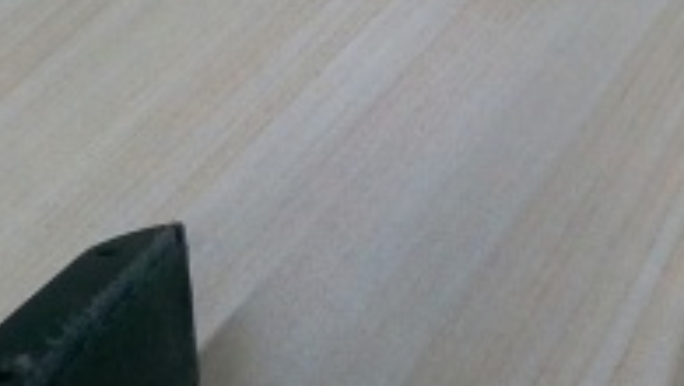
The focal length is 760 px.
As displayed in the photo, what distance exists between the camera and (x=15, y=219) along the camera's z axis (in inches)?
4.80

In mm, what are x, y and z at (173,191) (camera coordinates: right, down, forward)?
(-26, 0, 122)

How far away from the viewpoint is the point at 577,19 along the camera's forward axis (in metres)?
0.131

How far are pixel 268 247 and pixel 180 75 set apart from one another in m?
0.037

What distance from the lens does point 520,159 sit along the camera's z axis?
0.389 feet

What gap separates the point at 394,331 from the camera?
10.7cm

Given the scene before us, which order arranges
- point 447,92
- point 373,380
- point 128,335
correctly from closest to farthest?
1. point 128,335
2. point 373,380
3. point 447,92

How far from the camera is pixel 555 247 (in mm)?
110

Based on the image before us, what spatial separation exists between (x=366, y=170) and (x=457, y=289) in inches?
0.97

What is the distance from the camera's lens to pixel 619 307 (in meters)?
0.105

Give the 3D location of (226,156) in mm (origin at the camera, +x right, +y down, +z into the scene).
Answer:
(-18, -6, 124)

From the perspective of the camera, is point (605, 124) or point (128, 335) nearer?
point (128, 335)

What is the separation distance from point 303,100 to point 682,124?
6.2 centimetres

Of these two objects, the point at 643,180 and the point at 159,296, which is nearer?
the point at 159,296

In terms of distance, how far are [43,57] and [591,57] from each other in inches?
3.69

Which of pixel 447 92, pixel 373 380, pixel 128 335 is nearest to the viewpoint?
pixel 128 335

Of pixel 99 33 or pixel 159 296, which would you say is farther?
pixel 99 33

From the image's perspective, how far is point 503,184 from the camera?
0.383 ft

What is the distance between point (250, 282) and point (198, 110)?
0.033 m

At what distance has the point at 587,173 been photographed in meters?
0.116

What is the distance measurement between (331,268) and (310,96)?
3.1 cm

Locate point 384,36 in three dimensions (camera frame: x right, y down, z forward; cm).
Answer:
(0.8, -2.7, 13.3)

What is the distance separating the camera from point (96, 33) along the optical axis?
0.457ft
